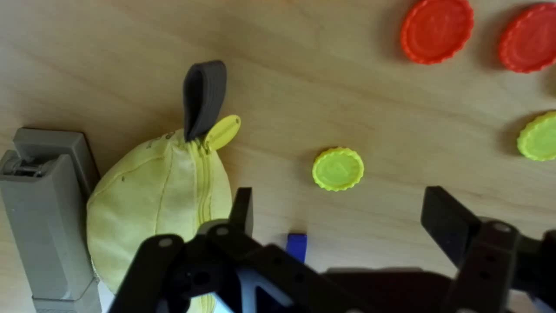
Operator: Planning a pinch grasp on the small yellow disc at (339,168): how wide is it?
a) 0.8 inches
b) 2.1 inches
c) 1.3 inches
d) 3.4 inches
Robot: c)
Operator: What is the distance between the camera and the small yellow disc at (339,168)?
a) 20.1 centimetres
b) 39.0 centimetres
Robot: a)
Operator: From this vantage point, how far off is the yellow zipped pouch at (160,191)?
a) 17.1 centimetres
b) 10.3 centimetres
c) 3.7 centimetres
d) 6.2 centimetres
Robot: a)
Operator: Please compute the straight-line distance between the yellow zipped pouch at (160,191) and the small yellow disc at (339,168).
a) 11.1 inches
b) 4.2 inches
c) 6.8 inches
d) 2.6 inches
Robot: b)
